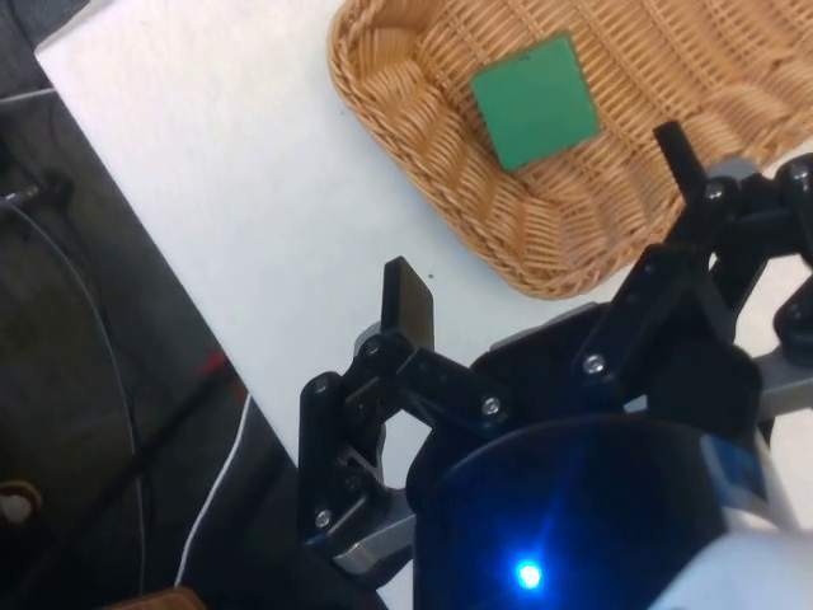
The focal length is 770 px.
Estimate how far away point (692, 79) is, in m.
0.409
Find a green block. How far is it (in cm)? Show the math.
Position in the image: (534, 98)
Endpoints: (485, 122), (586, 81)
Size in the image = sqrt((586 - 485)^2 + (122 - 81)^2) = 109 px
Actual size: about 5.1 cm
Distance from the camera = focal length * actual size / size in the image = 770 * 5.1 / 109 = 36.0 cm
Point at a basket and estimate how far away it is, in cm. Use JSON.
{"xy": [419, 113], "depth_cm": 42.2}
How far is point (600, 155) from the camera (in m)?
0.433
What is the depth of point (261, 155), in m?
0.490
